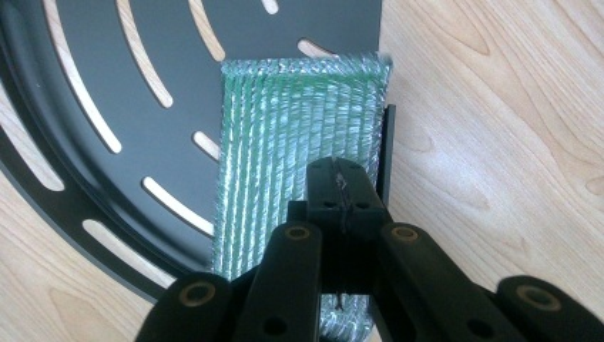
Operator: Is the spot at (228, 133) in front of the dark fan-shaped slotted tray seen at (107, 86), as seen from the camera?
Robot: Yes
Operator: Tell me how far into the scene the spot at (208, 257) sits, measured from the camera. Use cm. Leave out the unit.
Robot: 18.4
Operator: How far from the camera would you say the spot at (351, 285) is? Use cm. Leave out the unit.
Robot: 8.0
